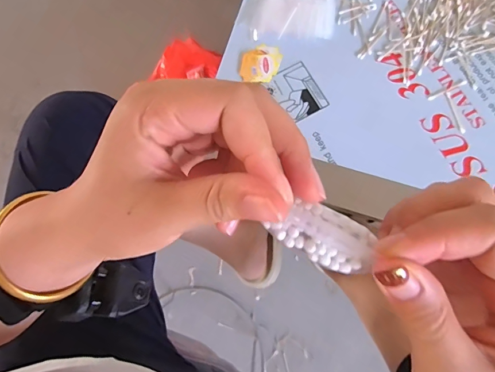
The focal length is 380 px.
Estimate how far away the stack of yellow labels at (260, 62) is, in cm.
64.1
